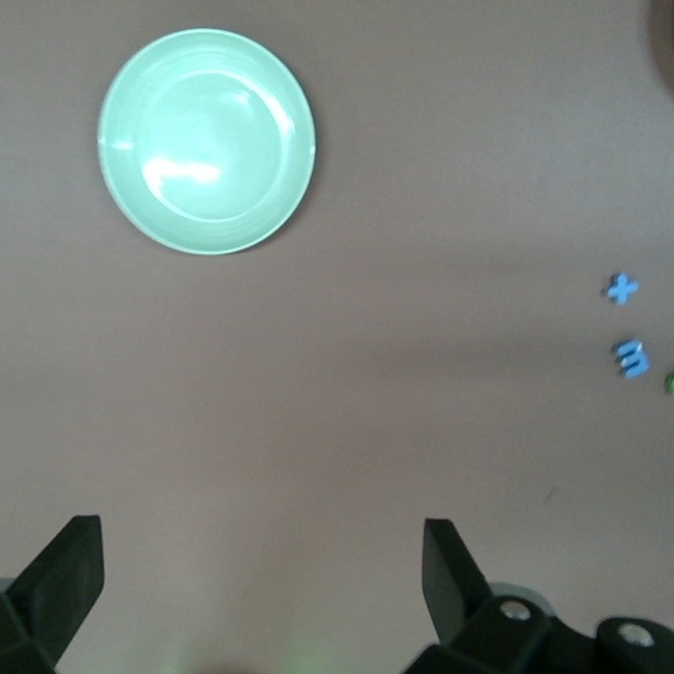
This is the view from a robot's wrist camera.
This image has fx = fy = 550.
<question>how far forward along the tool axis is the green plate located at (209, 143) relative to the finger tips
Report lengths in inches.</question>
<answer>approx. 15.0 inches</answer>
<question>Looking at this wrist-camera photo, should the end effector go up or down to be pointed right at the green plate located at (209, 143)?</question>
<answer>up</answer>
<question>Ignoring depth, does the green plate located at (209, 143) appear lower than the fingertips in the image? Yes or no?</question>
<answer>no</answer>
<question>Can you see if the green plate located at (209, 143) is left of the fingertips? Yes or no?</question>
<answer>yes</answer>
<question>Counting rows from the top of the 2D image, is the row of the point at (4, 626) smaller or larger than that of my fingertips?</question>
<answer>larger</answer>
